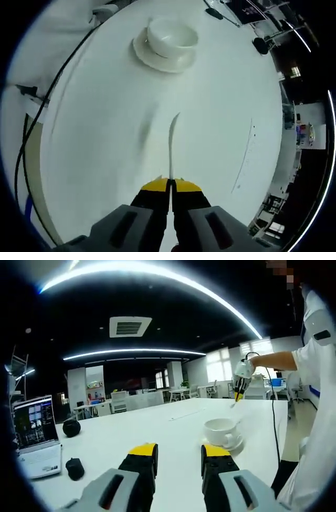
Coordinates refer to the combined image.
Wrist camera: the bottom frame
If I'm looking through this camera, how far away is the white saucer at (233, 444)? ~0.243 m
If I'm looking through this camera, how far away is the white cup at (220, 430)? ~0.260 m
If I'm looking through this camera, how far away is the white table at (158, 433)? ~0.474 m
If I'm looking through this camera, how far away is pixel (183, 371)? ~6.193 m
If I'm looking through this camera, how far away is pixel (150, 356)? ~4.996 m
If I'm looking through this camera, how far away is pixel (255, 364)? ~0.382 m
